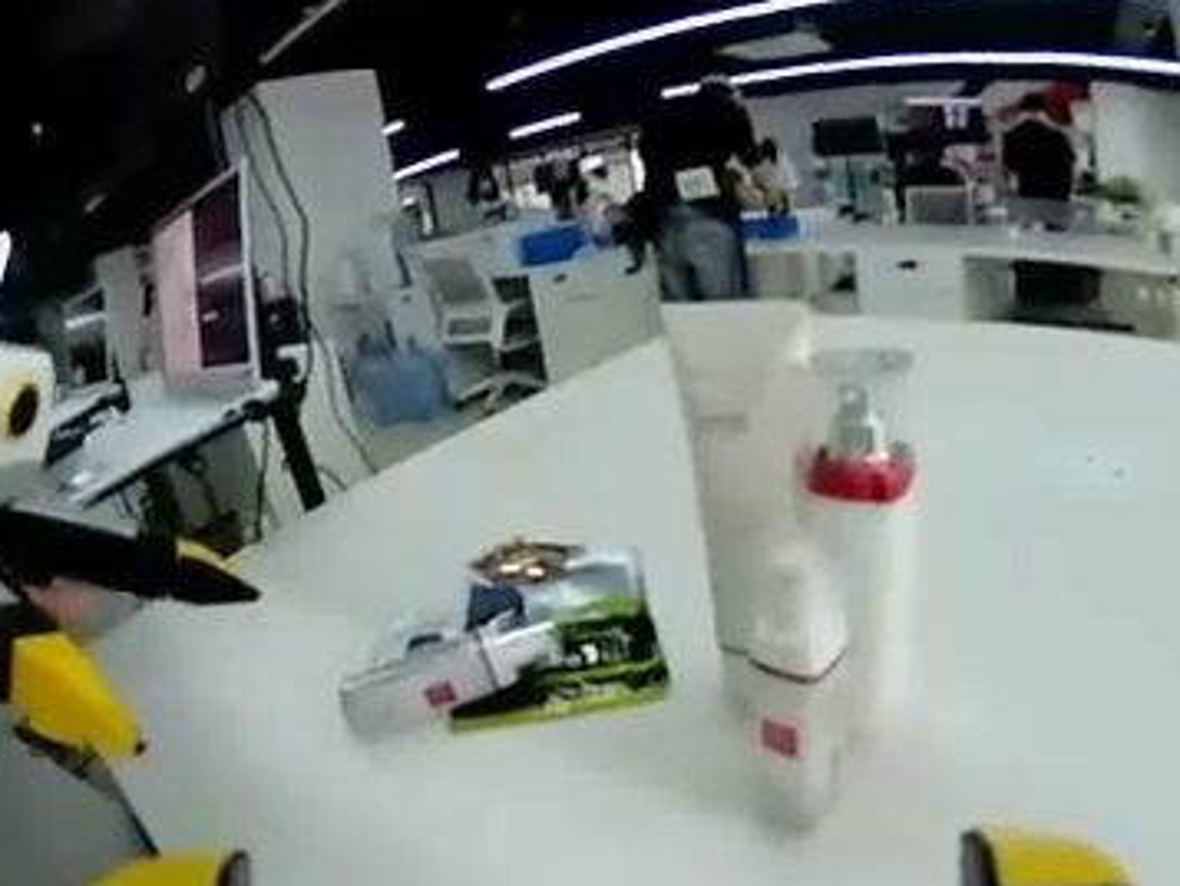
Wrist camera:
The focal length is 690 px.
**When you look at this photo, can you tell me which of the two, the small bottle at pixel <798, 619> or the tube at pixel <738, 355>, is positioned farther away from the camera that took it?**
the tube

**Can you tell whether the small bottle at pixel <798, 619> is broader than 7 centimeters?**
no

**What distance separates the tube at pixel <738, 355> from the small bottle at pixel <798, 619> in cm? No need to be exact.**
10 centimeters

